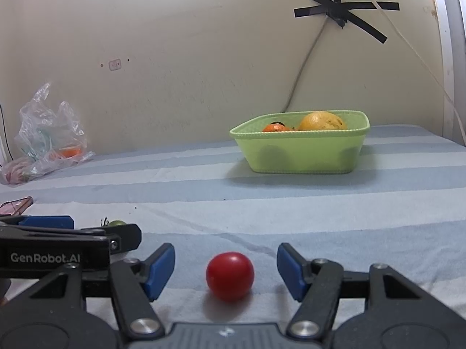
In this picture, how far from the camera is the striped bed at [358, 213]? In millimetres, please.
That's 210 mm.

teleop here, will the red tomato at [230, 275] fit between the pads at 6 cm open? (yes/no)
yes

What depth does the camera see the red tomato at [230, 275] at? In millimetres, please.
It's about 146 mm away.

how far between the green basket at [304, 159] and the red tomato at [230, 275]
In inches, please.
The distance is about 7.5 in.

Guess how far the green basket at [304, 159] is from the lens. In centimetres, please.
Close to 29.6 cm.

